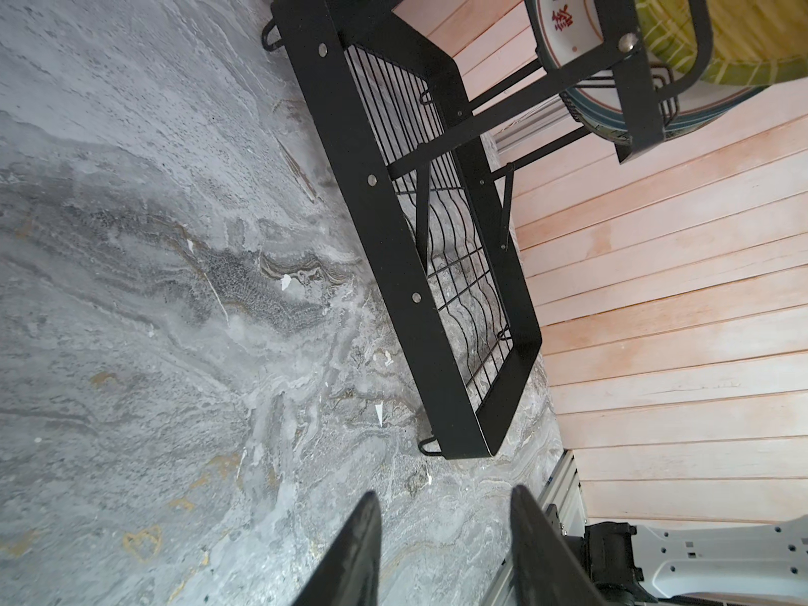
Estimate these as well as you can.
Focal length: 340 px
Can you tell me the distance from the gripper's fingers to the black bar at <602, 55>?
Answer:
22.9 centimeters.
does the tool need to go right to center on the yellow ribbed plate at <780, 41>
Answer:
Yes.
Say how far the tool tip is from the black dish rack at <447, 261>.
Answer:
35.2 centimeters.
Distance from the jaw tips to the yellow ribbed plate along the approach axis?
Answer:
16.4 centimeters.
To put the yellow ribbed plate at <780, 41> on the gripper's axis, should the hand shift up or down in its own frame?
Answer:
Up.
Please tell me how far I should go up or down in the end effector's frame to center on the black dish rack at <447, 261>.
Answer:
Down 5.1 centimeters.
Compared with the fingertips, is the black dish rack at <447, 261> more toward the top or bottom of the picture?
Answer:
Top.
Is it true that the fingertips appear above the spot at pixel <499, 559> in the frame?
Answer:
Yes.
